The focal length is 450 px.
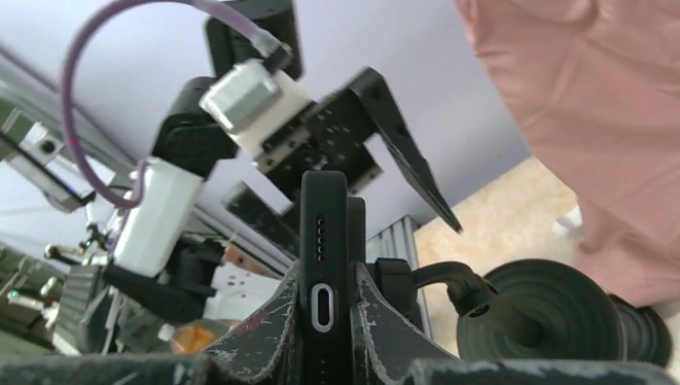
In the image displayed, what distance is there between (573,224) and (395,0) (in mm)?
403

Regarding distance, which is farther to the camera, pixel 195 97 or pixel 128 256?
pixel 128 256

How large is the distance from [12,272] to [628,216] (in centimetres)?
386.7

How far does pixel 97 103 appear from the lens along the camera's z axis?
0.745 m

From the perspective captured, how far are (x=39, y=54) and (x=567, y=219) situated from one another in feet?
2.714

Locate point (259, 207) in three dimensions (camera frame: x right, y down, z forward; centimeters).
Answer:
(-5.5, 1.0, 30.6)

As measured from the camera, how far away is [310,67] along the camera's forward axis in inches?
28.28

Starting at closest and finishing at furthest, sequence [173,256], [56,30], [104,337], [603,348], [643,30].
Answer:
[603,348] → [643,30] → [173,256] → [104,337] → [56,30]

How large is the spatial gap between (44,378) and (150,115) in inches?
31.32

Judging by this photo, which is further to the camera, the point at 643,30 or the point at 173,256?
the point at 173,256

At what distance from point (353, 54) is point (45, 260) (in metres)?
3.100

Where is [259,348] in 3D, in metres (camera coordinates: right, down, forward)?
(-0.014, 0.027, 0.077)

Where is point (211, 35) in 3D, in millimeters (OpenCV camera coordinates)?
(-97, -118, 339)

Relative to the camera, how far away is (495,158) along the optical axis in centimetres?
82.2

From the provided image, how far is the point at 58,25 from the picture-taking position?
0.672 meters

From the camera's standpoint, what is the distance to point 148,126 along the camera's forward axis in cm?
76.8

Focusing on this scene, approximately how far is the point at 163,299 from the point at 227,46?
325 millimetres

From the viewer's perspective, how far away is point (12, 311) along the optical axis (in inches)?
155.63

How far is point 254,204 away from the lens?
304 mm

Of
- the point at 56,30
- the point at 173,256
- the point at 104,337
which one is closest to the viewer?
the point at 173,256

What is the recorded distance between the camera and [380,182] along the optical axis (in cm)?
86.8

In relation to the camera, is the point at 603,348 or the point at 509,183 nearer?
the point at 603,348

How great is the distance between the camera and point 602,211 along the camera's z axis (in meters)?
0.530
